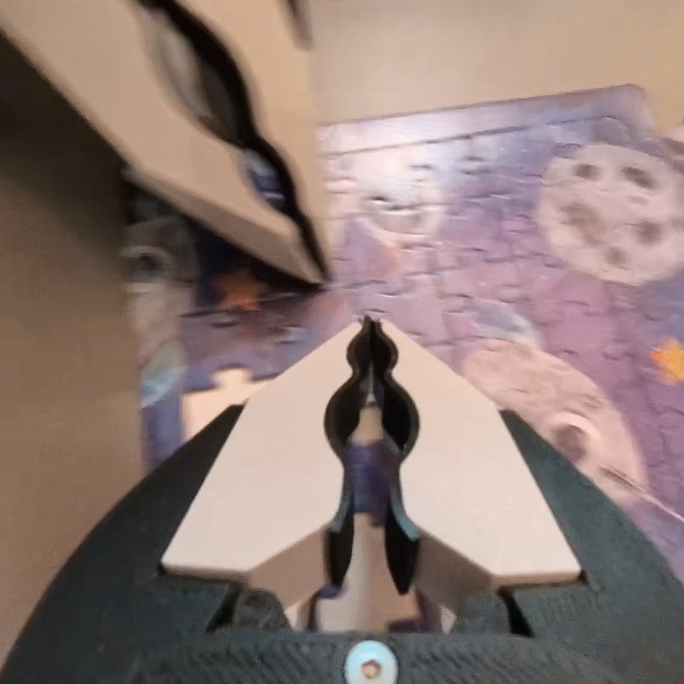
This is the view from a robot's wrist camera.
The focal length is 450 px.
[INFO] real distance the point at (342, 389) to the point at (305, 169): 7.4 centimetres
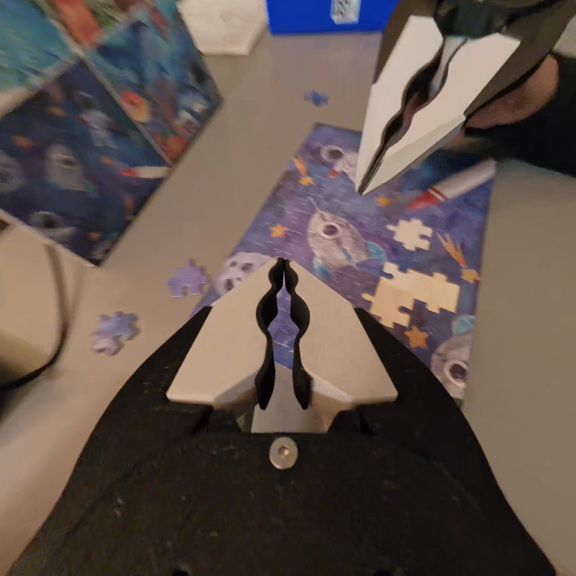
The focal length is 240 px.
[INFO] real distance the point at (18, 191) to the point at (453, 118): 30.3 centimetres
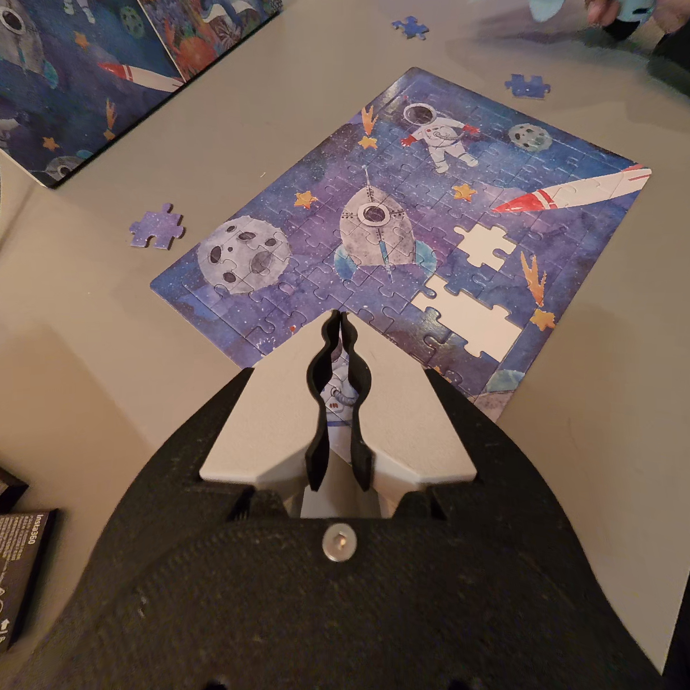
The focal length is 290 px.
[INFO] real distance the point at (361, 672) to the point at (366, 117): 31.1 centimetres
